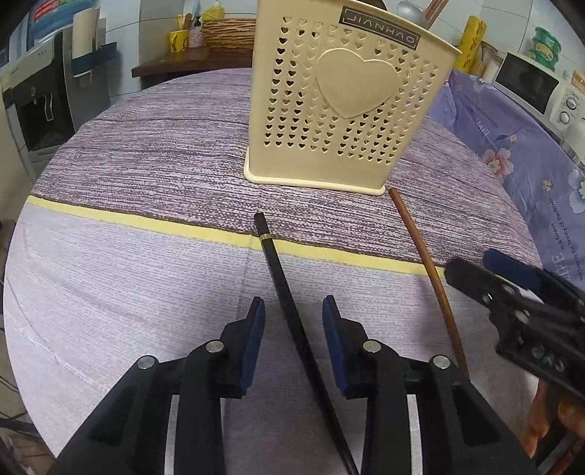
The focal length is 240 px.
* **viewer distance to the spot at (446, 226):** 20.6 cm
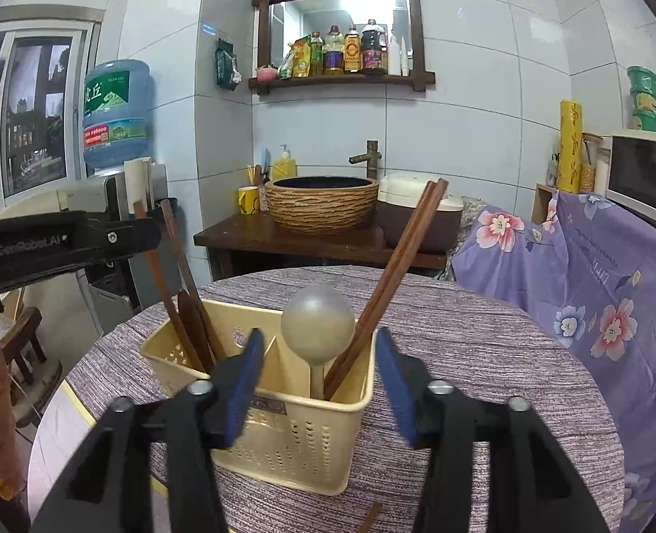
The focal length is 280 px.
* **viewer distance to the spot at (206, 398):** 7.3 cm
